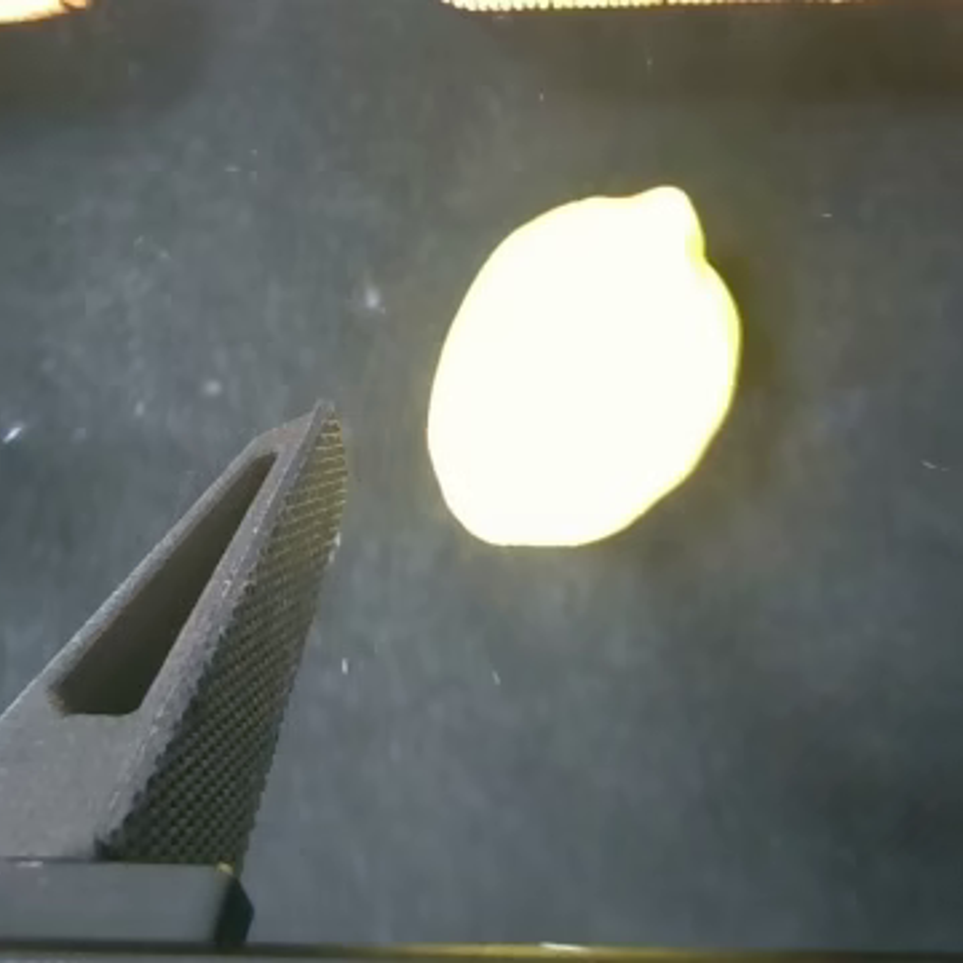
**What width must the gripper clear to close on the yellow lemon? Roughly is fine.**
75 millimeters

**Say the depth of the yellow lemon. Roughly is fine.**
186 millimeters

